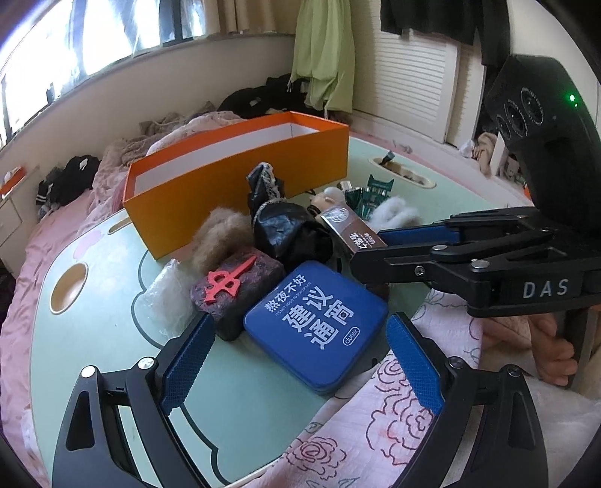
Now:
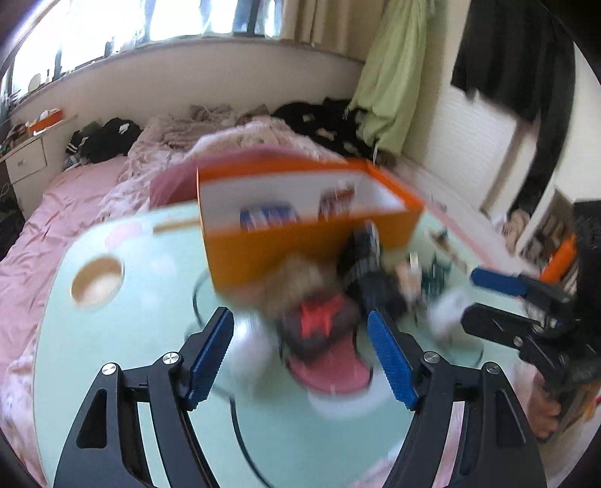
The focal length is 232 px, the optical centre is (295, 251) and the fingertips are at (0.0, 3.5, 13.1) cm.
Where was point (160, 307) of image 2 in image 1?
[114, 287]
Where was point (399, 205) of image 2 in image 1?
[314, 131]
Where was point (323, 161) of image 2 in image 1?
[249, 123]
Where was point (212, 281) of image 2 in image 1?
[150, 252]
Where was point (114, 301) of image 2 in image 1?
[81, 297]
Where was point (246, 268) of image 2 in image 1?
[174, 231]
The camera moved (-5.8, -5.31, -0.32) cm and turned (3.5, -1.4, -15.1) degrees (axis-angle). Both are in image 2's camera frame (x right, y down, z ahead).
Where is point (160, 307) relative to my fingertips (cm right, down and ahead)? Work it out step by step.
Same point in image 1: (114, 287)
Lens distortion: too large to triangulate
Depth ≈ 18.5 cm
Right of the camera ≈ -12.5 cm
Down from the camera ≈ 5.2 cm
Offset = (right, down, depth) - fingertips = (-12.5, 5.2, 18.5) - (0.0, 3.5, 13.1) = (-12.5, 1.7, 5.4) cm
Between the fingers? no
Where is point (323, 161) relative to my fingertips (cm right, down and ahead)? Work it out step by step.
Same point in image 1: (249, 123)
Lens distortion: too large to triangulate
Depth ≈ 31.8 cm
Right of the camera ≈ 4.0 cm
Down from the camera ≈ -13.0 cm
Offset = (right, down, depth) - fingertips = (4.0, -13.0, 31.8) - (0.0, 3.5, 13.1) = (4.0, -16.5, 18.7) cm
Between the fingers? no
